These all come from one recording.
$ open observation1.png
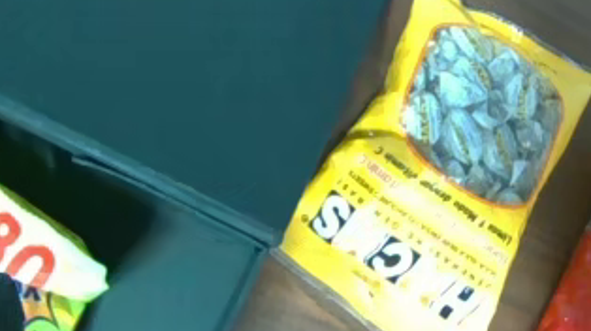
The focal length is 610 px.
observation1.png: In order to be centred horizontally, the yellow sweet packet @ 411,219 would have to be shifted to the left.
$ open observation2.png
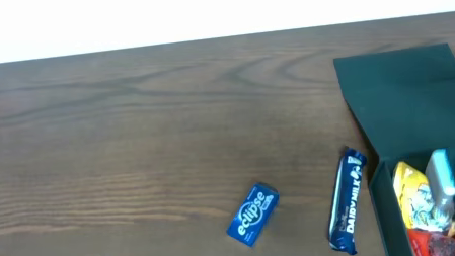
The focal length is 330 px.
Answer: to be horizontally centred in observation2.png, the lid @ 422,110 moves left.
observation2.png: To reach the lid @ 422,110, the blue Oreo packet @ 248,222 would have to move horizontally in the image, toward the right.
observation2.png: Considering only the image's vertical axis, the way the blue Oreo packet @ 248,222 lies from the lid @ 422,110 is down.
